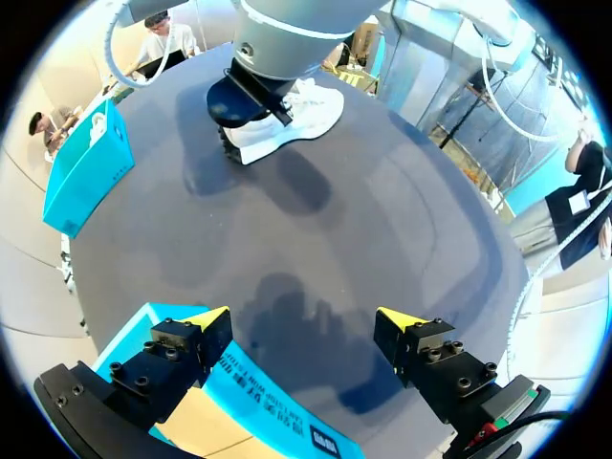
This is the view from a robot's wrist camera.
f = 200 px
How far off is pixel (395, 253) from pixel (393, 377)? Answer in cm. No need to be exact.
About 21 centimetres
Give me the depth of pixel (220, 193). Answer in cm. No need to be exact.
About 34 centimetres
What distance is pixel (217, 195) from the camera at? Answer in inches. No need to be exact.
About 13 inches
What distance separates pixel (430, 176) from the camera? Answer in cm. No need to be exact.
About 39 centimetres
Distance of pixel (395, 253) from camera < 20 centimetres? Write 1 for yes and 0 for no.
0
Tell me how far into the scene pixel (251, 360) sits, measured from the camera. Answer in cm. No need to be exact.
About 25 centimetres
